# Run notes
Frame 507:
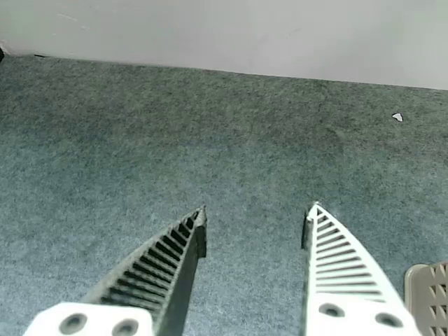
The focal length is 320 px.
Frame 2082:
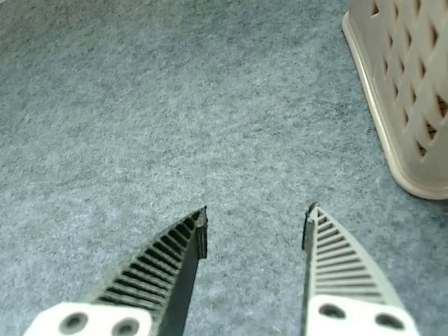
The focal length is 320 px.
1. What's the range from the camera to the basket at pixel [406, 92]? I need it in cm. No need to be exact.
13
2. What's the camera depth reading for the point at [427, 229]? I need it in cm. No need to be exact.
15
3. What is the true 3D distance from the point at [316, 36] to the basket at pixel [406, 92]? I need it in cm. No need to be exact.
11
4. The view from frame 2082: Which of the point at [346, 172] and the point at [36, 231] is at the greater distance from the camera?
point at [36, 231]
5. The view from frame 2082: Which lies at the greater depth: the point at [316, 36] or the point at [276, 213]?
point at [316, 36]
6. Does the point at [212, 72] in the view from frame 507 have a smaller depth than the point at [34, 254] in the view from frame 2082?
no
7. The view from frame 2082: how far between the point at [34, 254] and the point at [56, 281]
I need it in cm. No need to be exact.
3
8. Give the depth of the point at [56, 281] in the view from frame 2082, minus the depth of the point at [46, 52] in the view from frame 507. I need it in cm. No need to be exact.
-27
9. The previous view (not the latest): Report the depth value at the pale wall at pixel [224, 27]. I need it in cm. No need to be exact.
37
